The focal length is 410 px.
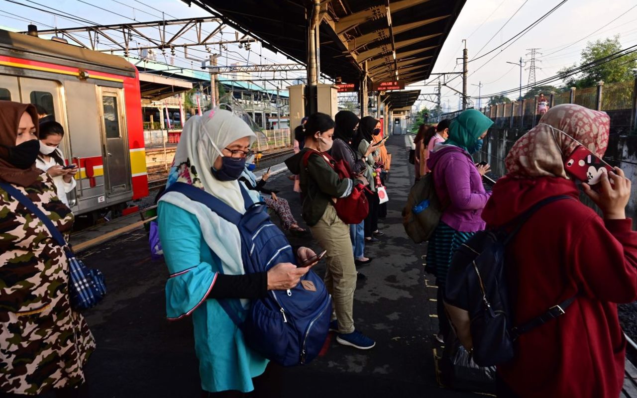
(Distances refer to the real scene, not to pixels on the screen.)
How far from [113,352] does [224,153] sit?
2.40 metres

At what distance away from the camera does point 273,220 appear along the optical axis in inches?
268

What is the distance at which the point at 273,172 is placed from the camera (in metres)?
12.8

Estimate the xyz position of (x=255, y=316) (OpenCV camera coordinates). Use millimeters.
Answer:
(-246, 457, 1577)

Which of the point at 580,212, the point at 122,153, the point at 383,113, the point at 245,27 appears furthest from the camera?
the point at 383,113

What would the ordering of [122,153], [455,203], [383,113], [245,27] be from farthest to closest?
[383,113]
[245,27]
[122,153]
[455,203]

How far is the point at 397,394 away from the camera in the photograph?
2689 millimetres

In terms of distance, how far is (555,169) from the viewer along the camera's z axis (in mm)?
1450

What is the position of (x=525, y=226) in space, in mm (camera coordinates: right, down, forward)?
(752, 98, 1473)

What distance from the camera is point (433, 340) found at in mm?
3334

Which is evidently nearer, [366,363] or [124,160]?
[366,363]

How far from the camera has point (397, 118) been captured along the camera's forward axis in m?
64.6

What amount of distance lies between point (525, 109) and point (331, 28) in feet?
28.6

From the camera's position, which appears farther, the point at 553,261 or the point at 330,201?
the point at 330,201

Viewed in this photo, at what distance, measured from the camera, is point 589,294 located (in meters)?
1.36

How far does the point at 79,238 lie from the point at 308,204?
485 cm

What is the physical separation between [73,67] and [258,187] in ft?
14.4

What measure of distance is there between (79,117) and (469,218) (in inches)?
256

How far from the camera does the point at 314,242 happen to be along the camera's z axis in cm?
626

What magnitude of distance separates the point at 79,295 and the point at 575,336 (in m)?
2.18

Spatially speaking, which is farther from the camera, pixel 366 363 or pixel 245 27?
pixel 245 27

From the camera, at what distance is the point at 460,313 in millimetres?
1551

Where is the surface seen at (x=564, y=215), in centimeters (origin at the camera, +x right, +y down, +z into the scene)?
(82, 5, 136)
